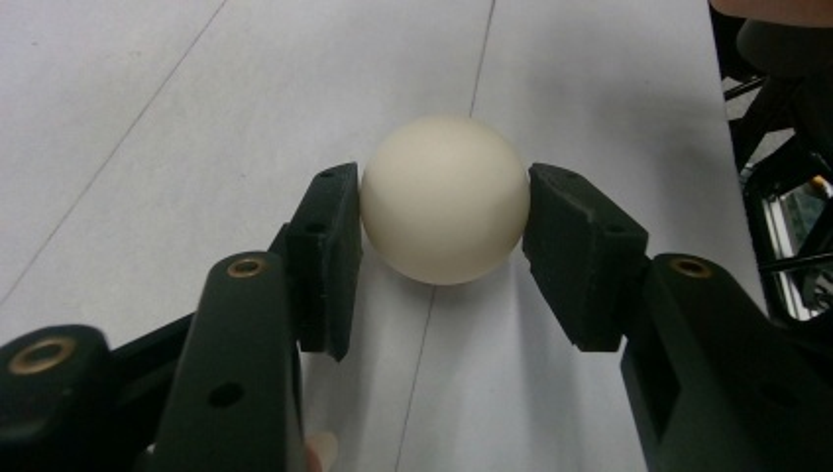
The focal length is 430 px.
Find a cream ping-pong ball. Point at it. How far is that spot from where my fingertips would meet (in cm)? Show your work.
Where the fingertips would meet: at (434, 217), depth ≈ 10.8 cm
Cream ping-pong ball: at (443, 197), depth ≈ 8.0 cm
Forward = object depth - fingertip depth = 8.0 - 10.8 = -2.8 cm
Right of the fingertips ≈ 0.0 cm
Down from the fingertips ≈ -0.3 cm
Distance = √(forward² + right² + down²) = √((-2.8)² + 0.0² + (-0.3)²) = 2.8 cm
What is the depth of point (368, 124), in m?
0.137
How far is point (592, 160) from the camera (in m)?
0.151
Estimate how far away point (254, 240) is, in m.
0.111
